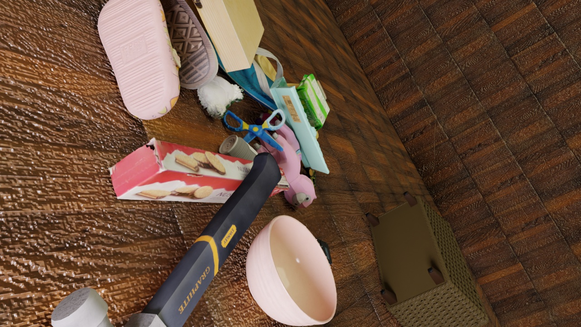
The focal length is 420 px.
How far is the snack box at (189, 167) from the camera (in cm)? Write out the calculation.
Endpoints: (108, 168), (249, 173)
Physical size ≈ 18.4 cm
Size in pixels = √((249 − 108)² + (173 − 168)²) = 141 px
Distance from the camera = focal length × physical size / size in pixels = 420 × 18.4 / 141 = 54.8 cm
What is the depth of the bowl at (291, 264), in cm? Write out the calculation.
Endpoints: (291, 216), (291, 326)
Physical size ≈ 14.9 cm
Size in pixels = 326 − 216 = 110 px
Distance from the camera = focal length × physical size / size in pixels = 420 × 14.9 / 110 = 56.9 cm
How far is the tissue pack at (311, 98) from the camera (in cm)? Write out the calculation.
Endpoints: (303, 75), (323, 124)
Physical size ≈ 12.2 cm
Size in pixels = √((323 − 303)² + (124 − 75)²) = 53 px
Distance from the camera = focal length × physical size / size in pixels = 420 × 12.2 / 53 = 96.7 cm
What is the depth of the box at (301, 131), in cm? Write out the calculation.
Endpoints: (277, 79), (321, 172)
Physical size ≈ 20.5 cm
Size in pixels = √((321 − 277)² + (172 − 79)²) = 103 px
Distance from the camera = focal length × physical size / size in pixels = 420 × 20.5 / 103 = 83.6 cm
